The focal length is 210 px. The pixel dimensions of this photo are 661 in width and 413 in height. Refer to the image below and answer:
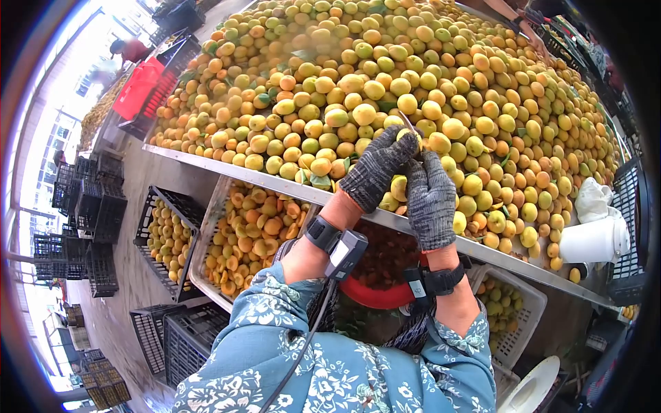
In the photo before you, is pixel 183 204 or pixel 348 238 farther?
pixel 183 204

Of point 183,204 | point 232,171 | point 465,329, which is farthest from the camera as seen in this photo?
point 183,204

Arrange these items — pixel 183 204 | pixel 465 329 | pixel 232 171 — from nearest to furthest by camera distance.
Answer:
pixel 465 329
pixel 232 171
pixel 183 204

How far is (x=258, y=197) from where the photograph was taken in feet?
2.14

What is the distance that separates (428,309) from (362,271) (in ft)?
1.20

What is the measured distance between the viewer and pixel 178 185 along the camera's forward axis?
103.1 centimetres

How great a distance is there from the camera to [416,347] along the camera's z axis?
329 mm

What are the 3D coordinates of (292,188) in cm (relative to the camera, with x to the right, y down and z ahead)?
(-6.8, -5.8, 38.9)

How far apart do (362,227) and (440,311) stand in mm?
446

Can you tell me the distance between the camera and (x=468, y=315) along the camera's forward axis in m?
0.23

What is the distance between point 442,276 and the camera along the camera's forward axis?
0.24 meters

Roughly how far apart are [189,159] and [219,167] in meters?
0.13

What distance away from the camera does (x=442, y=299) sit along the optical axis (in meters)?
0.26

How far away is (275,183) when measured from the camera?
395 millimetres

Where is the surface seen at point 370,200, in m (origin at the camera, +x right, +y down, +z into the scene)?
(0.054, -0.025, 0.276)

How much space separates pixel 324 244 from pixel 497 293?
2.177ft

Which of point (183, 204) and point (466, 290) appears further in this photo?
point (183, 204)

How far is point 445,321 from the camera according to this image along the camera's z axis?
0.827 feet

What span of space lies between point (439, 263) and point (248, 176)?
0.38m

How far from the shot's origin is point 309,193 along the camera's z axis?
0.38 m

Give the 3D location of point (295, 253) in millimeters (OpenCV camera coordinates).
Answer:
(-50, 50, 307)

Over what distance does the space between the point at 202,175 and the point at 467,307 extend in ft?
3.68
